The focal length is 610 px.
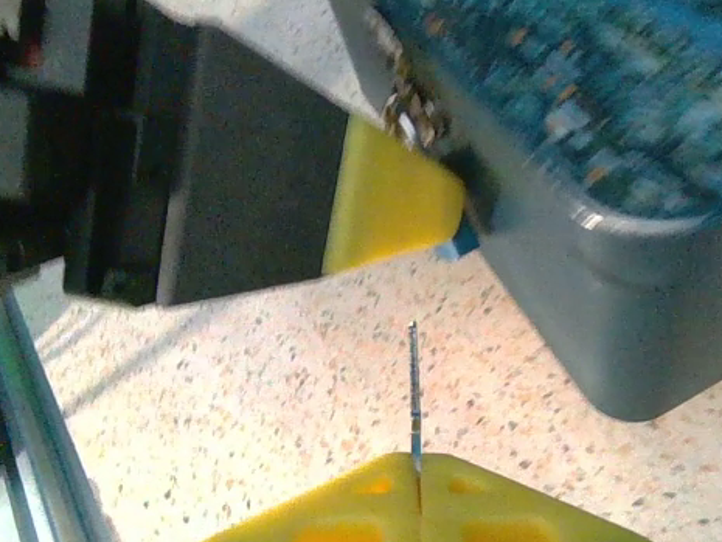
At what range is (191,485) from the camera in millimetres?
255

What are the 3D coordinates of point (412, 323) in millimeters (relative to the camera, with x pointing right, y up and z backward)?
(19, -19, -224)

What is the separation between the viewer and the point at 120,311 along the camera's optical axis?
33.5 cm

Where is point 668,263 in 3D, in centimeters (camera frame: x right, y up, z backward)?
(4.6, 0.1, -8.7)

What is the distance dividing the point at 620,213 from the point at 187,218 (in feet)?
0.270

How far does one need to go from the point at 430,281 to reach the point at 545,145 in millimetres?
137

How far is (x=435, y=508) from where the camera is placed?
73 millimetres

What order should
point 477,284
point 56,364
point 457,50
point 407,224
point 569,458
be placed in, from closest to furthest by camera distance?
point 457,50
point 407,224
point 569,458
point 477,284
point 56,364

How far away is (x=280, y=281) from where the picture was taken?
0.425 ft

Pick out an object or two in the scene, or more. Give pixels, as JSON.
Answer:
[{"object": "key", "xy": [413, 396]}]

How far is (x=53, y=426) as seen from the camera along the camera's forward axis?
0.327m

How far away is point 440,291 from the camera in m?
0.226

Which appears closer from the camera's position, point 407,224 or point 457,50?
point 457,50

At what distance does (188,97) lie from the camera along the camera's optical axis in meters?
0.121

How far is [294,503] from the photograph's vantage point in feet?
0.250

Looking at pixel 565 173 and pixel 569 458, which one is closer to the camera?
pixel 565 173

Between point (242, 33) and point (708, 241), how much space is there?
36.4cm

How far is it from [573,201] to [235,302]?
0.220 metres
